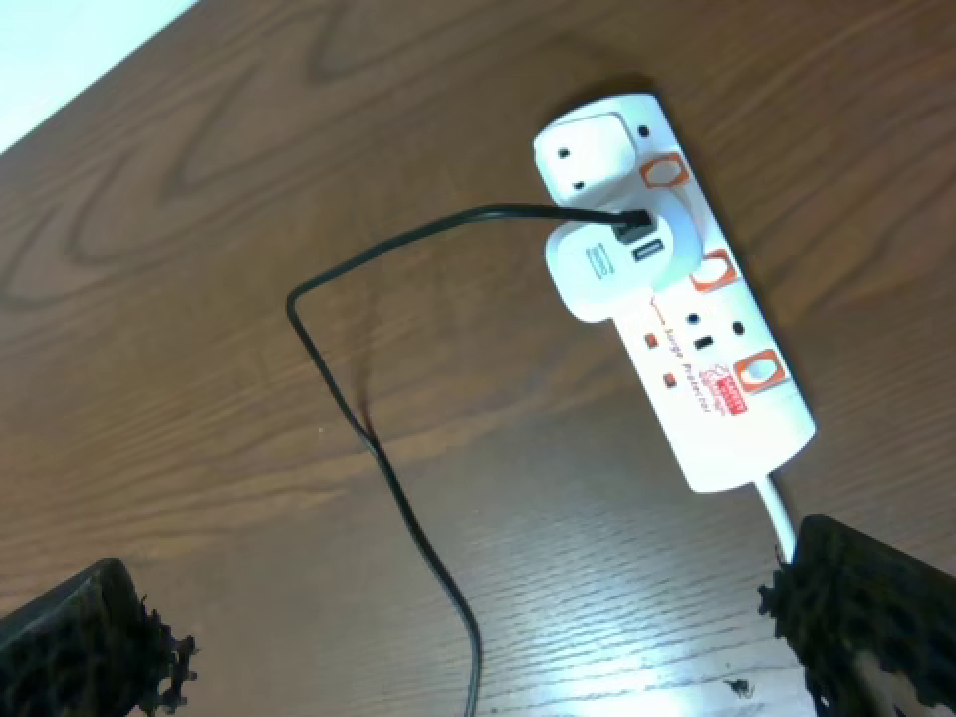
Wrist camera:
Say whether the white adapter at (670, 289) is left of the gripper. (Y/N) N
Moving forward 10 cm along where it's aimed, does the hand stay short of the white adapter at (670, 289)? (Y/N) Y
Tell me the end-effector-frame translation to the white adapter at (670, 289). right 11.4 cm / down 3.4 cm / forward 23.8 cm
